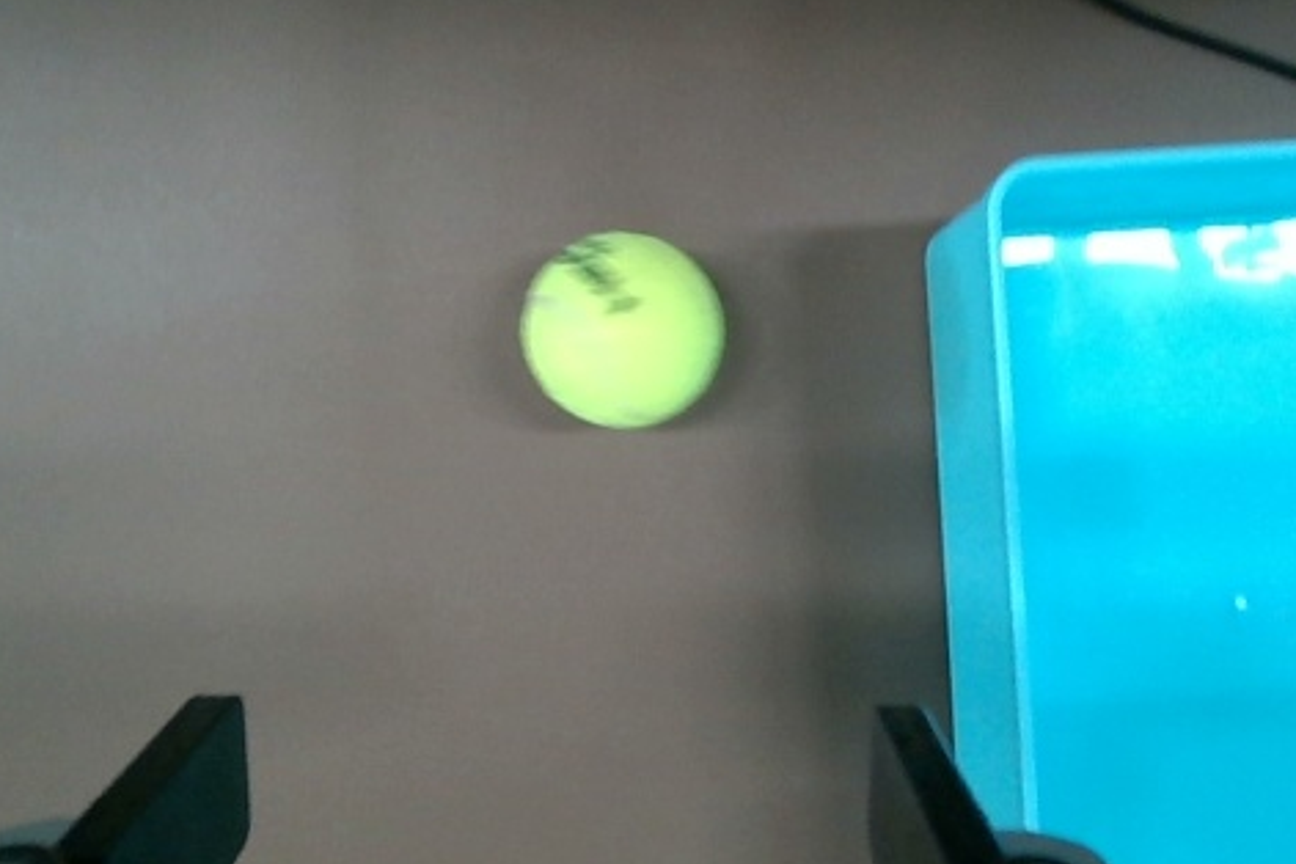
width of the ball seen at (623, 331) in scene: 7.0 centimeters
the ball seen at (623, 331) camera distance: 34.4 centimeters
